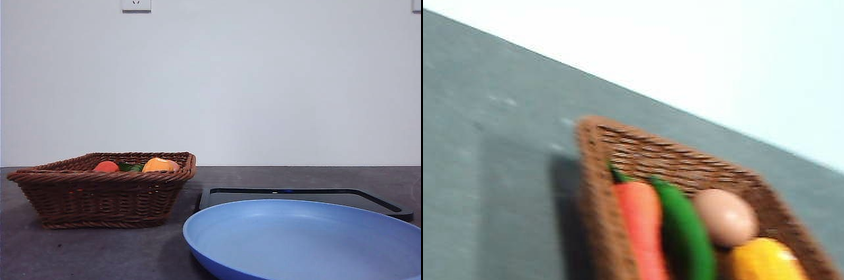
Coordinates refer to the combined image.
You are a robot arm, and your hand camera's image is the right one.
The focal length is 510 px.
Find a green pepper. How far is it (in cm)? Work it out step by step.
Pixel: (691, 250)
Endpoints: (671, 253), (713, 246)
Apparent span = sqrt((713 - 671)^2 + (253 - 246)^2) = 43 px
Physical span: about 3.1 cm
Distance = focal length * physical span / apparent span = 510 * 3.1 / 43 = 36.8 cm
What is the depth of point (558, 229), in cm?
38.8
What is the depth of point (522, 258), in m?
0.343
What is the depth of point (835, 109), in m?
0.812
